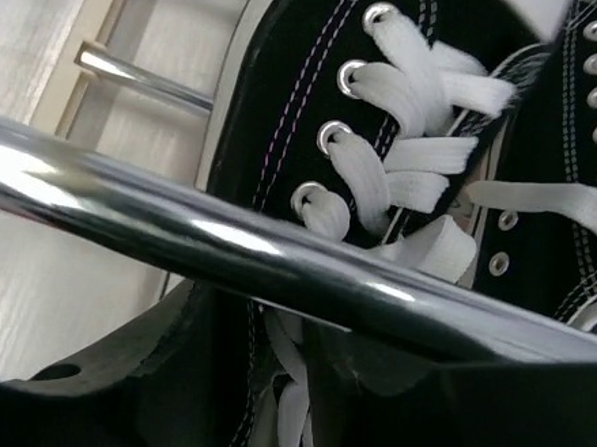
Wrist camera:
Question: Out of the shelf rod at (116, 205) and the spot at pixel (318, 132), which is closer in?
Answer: The shelf rod at (116, 205), I think.

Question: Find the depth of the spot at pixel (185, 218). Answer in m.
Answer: Maybe 0.091 m.

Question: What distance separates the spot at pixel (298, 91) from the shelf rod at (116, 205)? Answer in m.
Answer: Best guess: 0.069 m.

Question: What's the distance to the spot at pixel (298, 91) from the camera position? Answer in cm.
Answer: I'd estimate 14.1 cm.

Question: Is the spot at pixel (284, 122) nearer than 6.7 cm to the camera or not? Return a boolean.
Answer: False

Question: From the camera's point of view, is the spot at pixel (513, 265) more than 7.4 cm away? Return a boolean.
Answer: True

